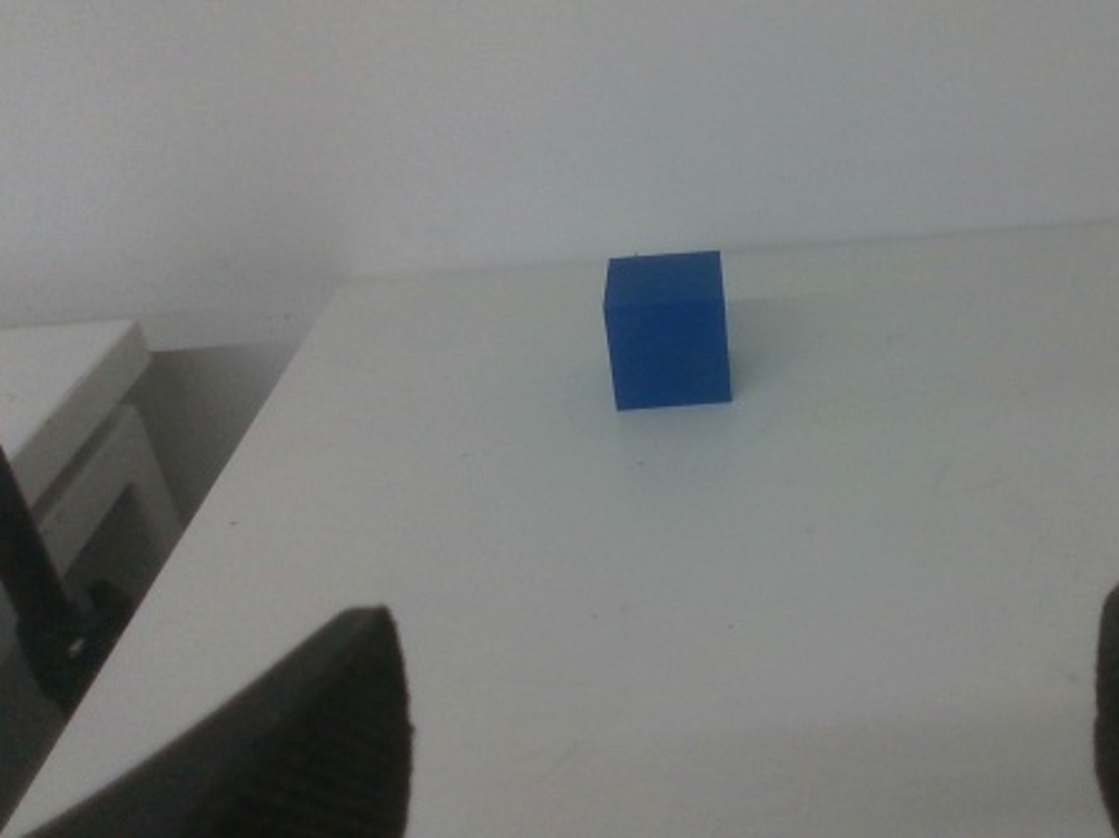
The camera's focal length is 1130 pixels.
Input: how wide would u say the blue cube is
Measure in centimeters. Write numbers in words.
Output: five centimetres
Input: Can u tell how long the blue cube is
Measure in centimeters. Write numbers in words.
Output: seven centimetres
